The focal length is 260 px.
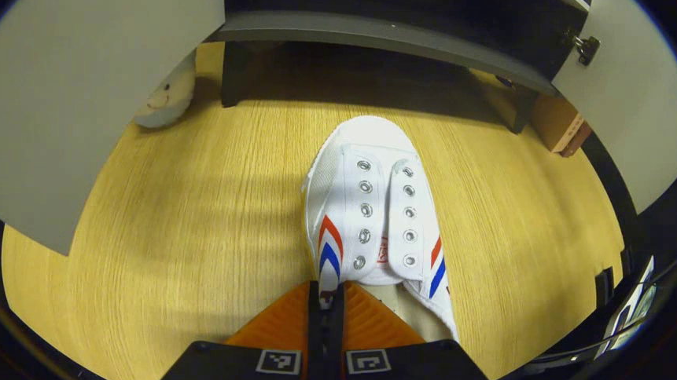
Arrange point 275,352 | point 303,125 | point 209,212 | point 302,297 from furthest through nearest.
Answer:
point 303,125, point 209,212, point 302,297, point 275,352

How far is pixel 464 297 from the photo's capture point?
0.623 ft

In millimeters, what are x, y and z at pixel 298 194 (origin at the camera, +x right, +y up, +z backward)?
(-35, -5, -221)

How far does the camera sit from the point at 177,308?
0.143m

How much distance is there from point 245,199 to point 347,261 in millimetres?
119

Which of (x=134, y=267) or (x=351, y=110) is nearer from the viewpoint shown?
(x=134, y=267)

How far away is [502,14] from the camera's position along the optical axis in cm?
27.0

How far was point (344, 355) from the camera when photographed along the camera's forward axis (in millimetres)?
68

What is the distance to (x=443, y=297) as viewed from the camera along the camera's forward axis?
0.130m

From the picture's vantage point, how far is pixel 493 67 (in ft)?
0.760

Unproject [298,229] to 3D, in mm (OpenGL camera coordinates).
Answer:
(-32, -37, -202)

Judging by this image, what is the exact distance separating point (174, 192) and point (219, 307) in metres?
0.123

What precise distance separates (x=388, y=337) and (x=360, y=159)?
0.110m

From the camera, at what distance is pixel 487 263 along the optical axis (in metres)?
0.211

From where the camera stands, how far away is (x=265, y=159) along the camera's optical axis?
0.767 ft

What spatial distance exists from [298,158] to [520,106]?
36.8cm

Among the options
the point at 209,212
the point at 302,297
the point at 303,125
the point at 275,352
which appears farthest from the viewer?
the point at 303,125

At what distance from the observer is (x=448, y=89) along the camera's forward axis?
1.224 feet

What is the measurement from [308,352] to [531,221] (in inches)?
12.21

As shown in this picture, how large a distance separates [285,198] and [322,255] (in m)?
0.102

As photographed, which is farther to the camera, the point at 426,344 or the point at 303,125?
the point at 303,125

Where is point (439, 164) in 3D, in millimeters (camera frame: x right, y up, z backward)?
(116, 31, -270)

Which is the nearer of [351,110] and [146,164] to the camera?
[146,164]
